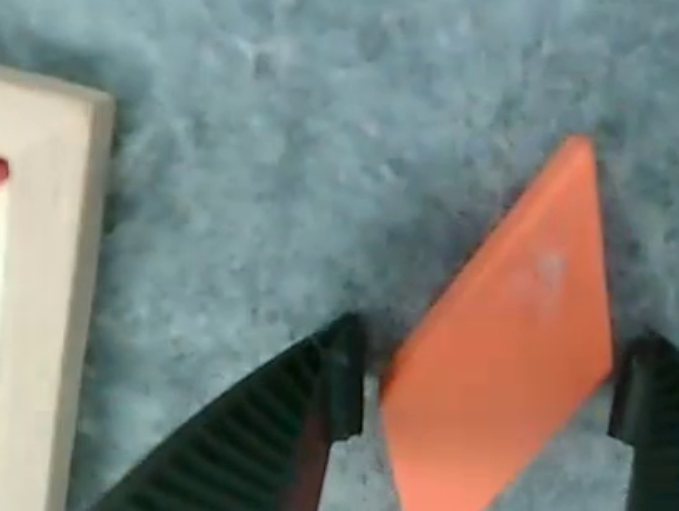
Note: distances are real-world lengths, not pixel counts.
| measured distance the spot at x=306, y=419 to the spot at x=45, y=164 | 4.8 cm |
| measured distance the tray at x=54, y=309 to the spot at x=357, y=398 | 4.5 cm |
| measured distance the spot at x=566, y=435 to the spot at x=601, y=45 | 6.2 cm |
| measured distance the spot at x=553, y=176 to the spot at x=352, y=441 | 5.5 cm |
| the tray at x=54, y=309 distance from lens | 11.2 cm |
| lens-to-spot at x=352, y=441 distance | 12.7 cm |
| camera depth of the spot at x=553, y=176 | 10.1 cm |
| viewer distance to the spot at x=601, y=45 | 9.9 cm |
